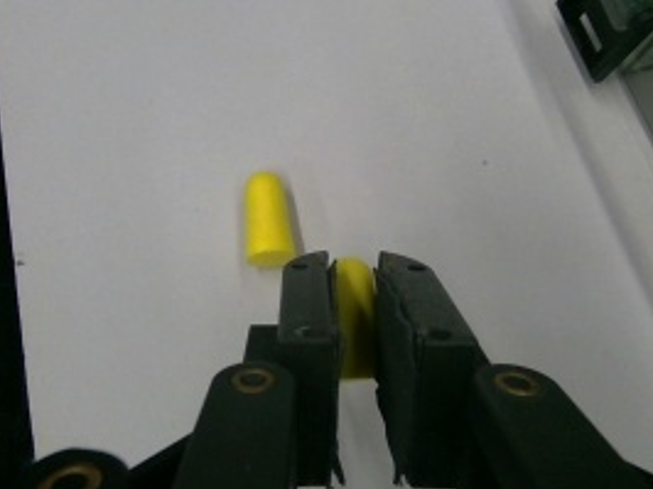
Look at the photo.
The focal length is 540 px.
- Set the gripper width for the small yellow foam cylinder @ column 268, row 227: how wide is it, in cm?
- 1.1 cm
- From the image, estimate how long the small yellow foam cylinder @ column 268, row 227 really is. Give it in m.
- 0.025 m
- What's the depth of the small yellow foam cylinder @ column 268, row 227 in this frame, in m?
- 0.132 m
